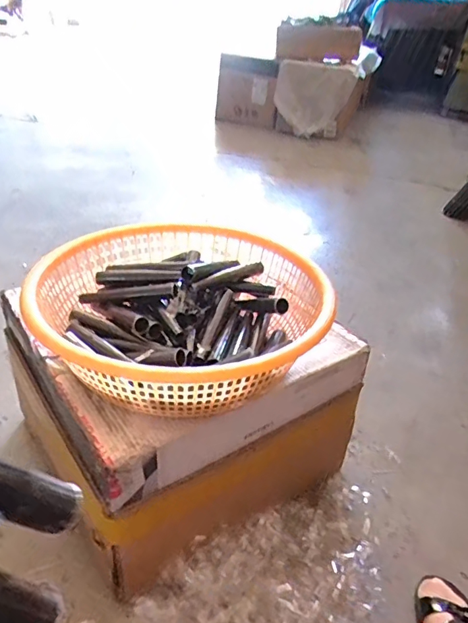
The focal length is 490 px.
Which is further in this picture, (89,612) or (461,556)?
(461,556)

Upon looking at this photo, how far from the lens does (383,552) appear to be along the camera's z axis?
80.8cm

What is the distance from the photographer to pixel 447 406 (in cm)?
115.1

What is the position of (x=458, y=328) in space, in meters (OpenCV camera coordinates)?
(0.649, 0.049, 1.412)

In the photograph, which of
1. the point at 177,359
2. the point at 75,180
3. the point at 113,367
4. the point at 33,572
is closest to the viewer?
the point at 113,367

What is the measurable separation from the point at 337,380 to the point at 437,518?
359 mm

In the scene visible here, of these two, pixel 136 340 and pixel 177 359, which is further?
pixel 136 340

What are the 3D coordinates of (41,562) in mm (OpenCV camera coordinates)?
(-300, 393, 763)

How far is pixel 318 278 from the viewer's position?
2.316 ft

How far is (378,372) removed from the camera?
1.192 meters

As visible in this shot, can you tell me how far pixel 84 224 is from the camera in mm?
1738

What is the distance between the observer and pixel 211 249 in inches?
33.18

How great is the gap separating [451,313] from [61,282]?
119.5 centimetres

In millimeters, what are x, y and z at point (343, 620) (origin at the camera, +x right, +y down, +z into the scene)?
(153, 435, 686)

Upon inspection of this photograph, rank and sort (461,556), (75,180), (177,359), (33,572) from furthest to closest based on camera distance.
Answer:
(75,180), (461,556), (33,572), (177,359)

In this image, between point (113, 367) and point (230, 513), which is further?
point (230, 513)

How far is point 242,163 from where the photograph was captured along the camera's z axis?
8.368 feet

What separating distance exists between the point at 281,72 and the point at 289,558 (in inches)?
98.11

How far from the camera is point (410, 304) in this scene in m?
1.526

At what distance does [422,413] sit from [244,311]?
1.574 ft

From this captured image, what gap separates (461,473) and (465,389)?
309mm

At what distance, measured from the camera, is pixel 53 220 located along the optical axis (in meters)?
1.662

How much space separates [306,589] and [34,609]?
61.0cm
